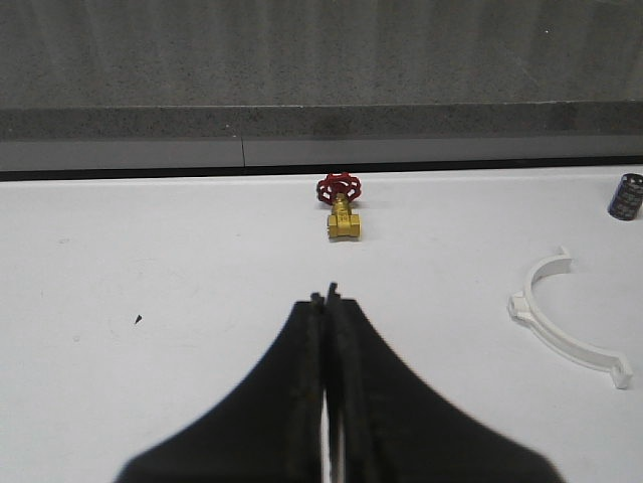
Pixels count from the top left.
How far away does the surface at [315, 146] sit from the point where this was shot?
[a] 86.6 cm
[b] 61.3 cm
[b] 61.3 cm
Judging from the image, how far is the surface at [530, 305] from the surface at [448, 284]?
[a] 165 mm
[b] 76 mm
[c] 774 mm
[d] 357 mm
[b] 76 mm
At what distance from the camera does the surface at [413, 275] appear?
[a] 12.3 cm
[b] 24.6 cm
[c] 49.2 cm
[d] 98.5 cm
[c] 49.2 cm
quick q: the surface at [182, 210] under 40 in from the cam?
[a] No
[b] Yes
[b] Yes
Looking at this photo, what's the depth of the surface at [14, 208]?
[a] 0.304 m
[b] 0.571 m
[b] 0.571 m
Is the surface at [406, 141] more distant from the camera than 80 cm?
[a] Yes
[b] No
[b] No
